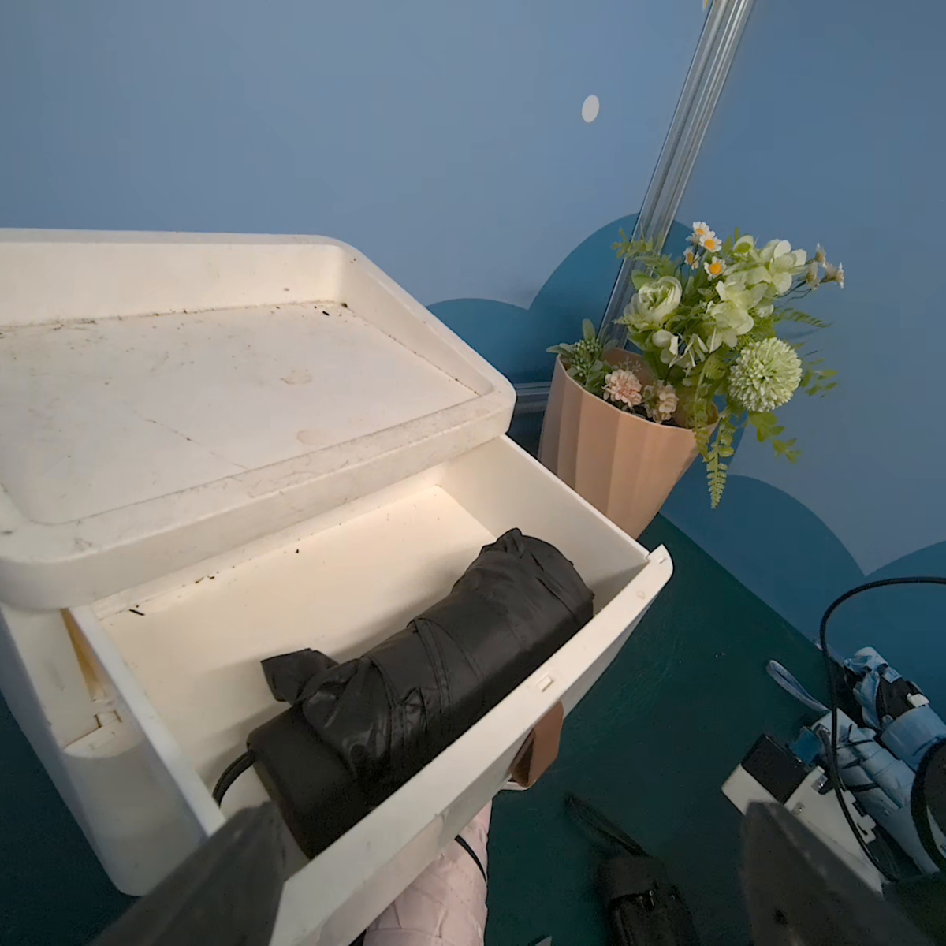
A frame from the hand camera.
Input: which way to nudge the arm for the pulled-out bottom drawer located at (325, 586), left or right
Output: left
Input: How much reach is still needed along the approach axis to get level with the pulled-out bottom drawer in meters?
Output: 0.179
